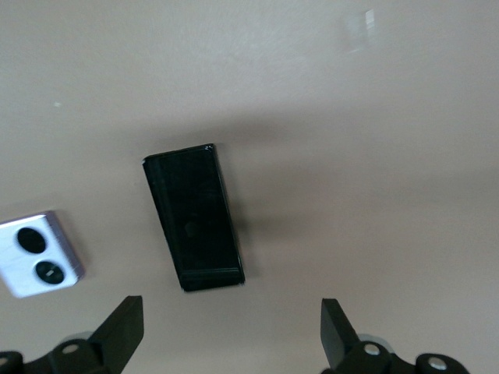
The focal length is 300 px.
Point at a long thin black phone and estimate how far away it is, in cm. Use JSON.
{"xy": [184, 177], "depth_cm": 29.4}
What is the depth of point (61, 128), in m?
0.283
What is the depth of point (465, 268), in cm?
34.0
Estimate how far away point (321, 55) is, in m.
0.266
